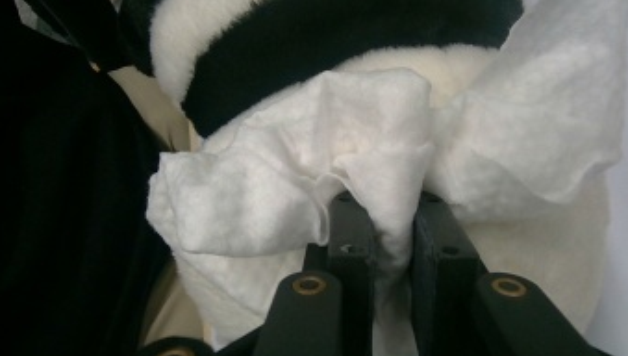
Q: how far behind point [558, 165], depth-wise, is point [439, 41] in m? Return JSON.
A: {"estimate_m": 0.028}
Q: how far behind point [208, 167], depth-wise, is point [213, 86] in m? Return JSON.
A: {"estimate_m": 0.041}
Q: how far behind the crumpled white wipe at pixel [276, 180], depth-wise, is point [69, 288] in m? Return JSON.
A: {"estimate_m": 0.201}
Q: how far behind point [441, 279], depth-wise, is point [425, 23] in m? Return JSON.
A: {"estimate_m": 0.043}
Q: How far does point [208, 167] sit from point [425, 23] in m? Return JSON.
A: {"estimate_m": 0.071}
